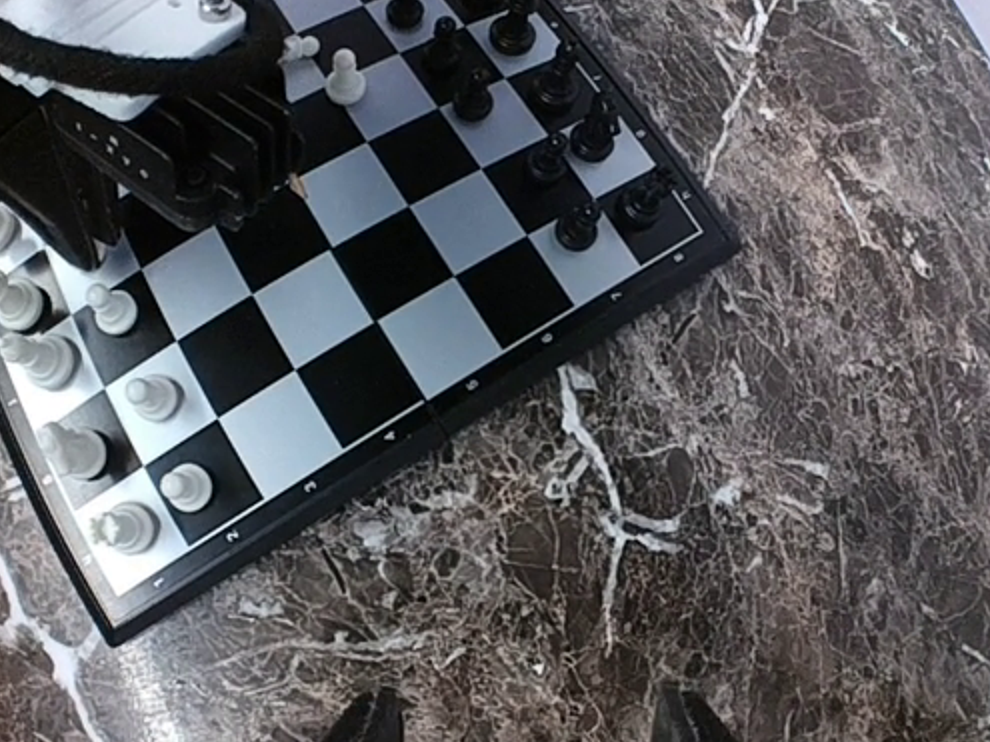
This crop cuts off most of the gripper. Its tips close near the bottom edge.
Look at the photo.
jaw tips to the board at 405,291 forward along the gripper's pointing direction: 16.4 centimetres
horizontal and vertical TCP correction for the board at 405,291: 4.3 centimetres left, then 1.3 centimetres up
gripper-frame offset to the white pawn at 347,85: 6.8 centimetres left, then 8.4 centimetres up, then 20.0 centimetres forward
